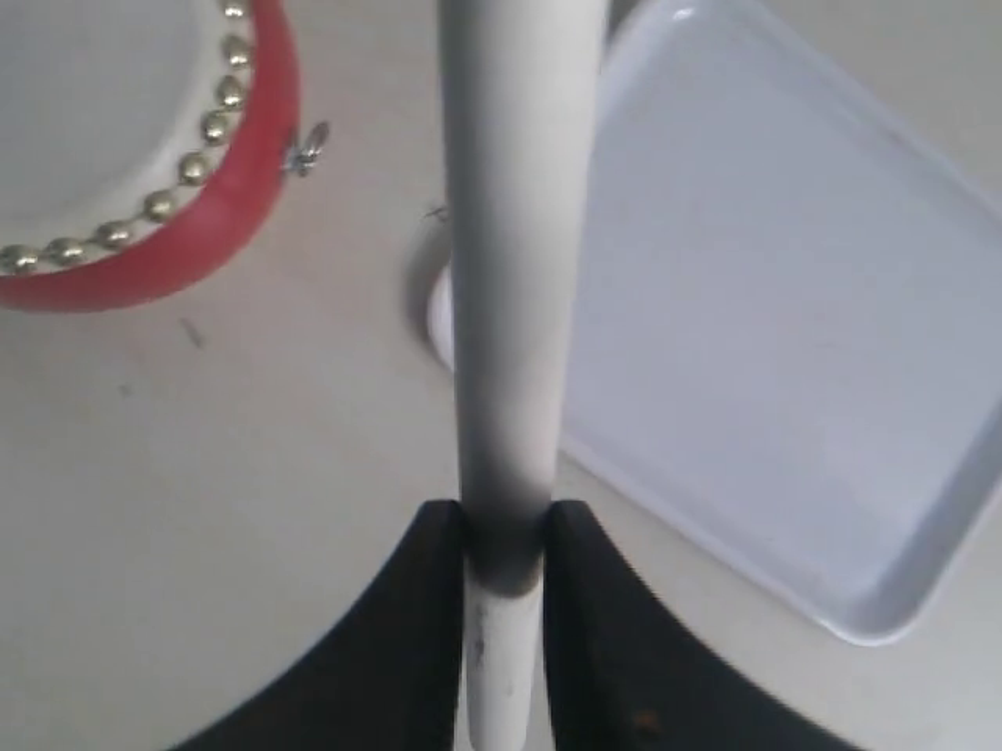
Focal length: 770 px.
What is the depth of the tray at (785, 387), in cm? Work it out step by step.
Physical size ≈ 22.6 cm
Edges: (766, 587), (825, 62)
Apparent size = √((825 − 766)² + (587 − 62)²) = 528 px
Depth = focal length × physical size / apparent size = 770 × 22.6 / 528 = 33.0 cm
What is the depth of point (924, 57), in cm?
34.4
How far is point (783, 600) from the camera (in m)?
0.334
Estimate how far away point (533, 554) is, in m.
0.116
